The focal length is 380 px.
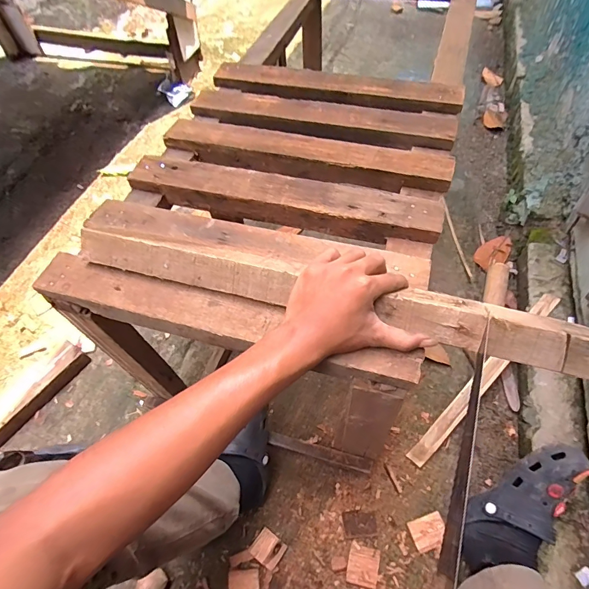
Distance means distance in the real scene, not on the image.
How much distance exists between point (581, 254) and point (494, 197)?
0.390 metres

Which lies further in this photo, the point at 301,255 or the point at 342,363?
the point at 301,255

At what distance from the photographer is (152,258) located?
1.457 ft

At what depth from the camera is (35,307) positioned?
99.6cm

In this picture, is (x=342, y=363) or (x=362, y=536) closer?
(x=342, y=363)

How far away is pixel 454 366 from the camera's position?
0.816 m

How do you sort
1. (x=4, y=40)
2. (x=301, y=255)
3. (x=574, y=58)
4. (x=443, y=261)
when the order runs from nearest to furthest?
(x=301, y=255)
(x=443, y=261)
(x=574, y=58)
(x=4, y=40)

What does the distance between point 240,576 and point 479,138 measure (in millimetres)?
1445

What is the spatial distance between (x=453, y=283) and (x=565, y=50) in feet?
2.913

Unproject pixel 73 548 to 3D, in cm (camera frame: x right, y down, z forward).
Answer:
(-13.8, 15.9, 22.8)

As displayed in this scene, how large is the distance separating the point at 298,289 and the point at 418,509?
1.752 feet

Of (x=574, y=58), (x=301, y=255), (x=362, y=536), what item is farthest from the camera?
(x=574, y=58)

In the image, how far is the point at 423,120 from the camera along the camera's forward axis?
2.058 ft

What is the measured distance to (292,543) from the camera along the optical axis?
0.646 metres

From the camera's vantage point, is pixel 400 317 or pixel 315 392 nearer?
pixel 400 317

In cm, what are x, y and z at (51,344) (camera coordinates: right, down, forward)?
(-59.1, 12.7, 92.8)

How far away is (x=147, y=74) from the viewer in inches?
65.77

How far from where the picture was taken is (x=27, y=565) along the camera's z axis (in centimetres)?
20.6

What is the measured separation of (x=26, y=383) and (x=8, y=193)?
773mm

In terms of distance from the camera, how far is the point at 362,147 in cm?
58.6

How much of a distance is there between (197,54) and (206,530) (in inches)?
69.39

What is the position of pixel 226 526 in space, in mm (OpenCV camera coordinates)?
(-100, 342, 532)

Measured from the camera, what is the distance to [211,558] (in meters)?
0.644
